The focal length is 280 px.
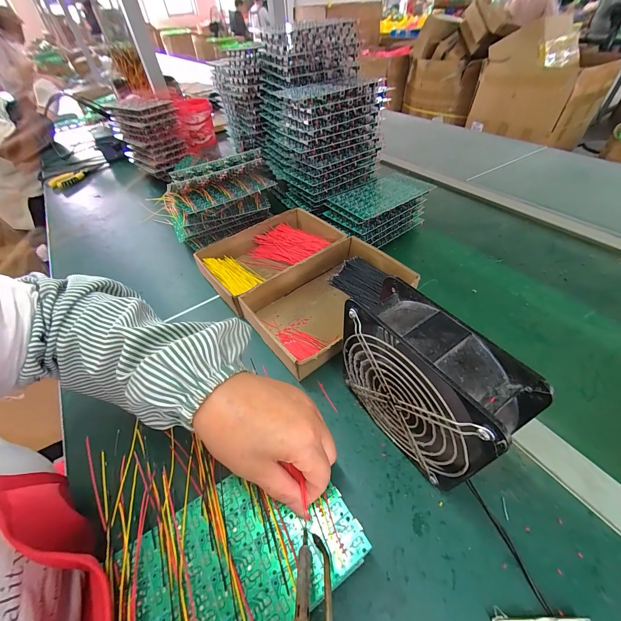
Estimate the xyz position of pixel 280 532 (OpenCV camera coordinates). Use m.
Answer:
(-0.023, 0.168, 0.214)

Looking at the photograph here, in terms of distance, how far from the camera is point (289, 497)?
20.5cm

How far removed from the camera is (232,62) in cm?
58.4

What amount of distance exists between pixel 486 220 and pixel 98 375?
714 millimetres

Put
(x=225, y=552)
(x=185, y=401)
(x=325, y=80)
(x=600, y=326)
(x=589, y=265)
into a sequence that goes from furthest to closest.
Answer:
(x=325, y=80)
(x=589, y=265)
(x=600, y=326)
(x=225, y=552)
(x=185, y=401)

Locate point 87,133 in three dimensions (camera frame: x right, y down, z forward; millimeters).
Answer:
(-1067, -848, 1354)

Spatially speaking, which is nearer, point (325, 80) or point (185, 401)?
point (185, 401)

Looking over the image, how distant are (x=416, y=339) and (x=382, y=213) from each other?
359mm

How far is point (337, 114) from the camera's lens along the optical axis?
0.484 m

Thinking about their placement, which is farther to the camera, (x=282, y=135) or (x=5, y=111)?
(x=5, y=111)

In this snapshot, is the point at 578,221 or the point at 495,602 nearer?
the point at 495,602

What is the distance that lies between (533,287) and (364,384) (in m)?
0.377

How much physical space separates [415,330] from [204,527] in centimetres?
22.3

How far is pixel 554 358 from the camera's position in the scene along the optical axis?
367 mm

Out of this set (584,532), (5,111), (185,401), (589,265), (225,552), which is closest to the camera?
(185,401)

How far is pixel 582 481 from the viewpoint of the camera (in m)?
0.271

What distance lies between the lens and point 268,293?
43.5 cm

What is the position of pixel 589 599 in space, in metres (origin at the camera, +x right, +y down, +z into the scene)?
(0.215, 0.223, 0.218)

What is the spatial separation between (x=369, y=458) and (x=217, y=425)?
183mm

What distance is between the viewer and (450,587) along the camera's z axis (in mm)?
227

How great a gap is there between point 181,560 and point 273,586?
0.071 meters

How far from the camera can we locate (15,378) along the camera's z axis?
0.242m

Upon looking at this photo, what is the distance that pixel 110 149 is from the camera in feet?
3.214
